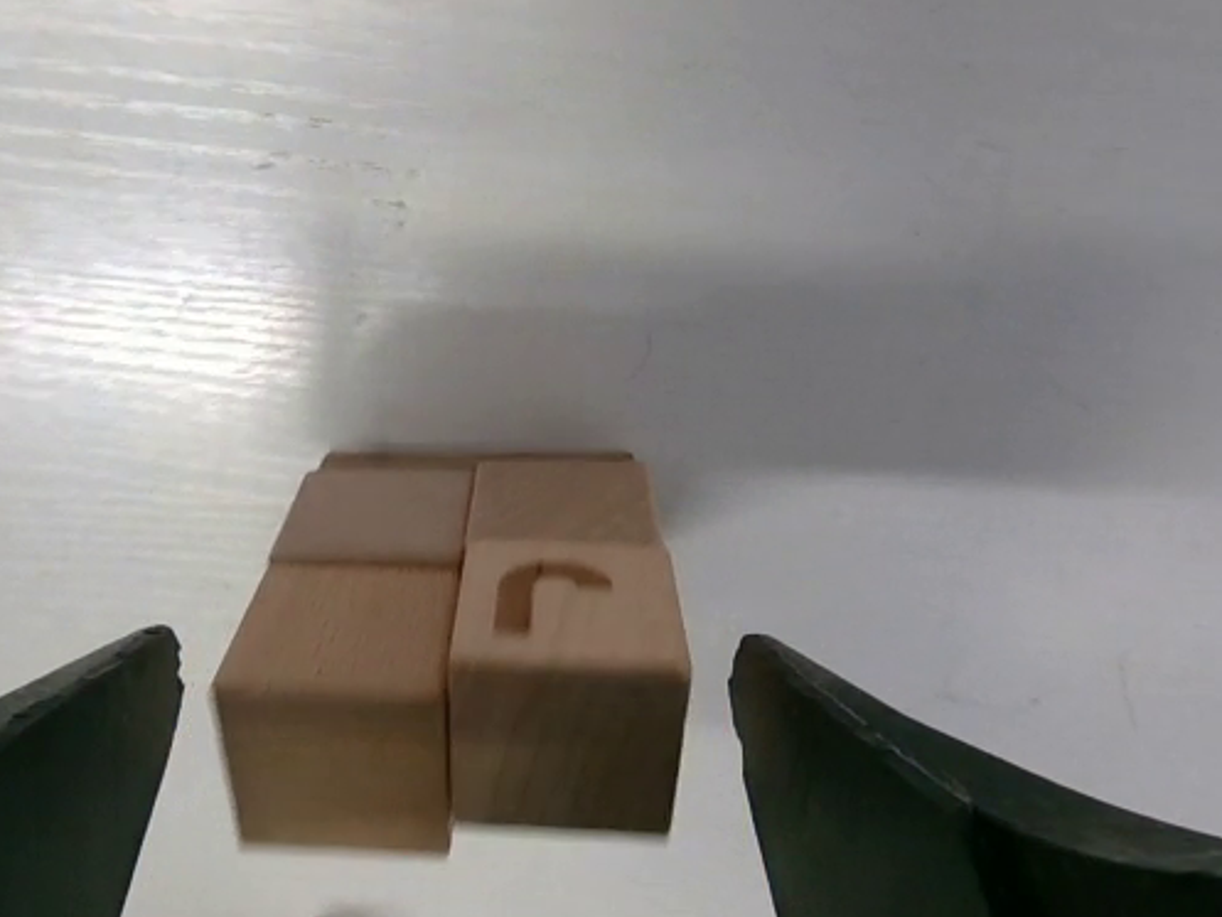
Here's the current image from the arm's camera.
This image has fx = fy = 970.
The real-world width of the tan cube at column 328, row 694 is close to 30 mm.
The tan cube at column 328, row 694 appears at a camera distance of 122 mm.
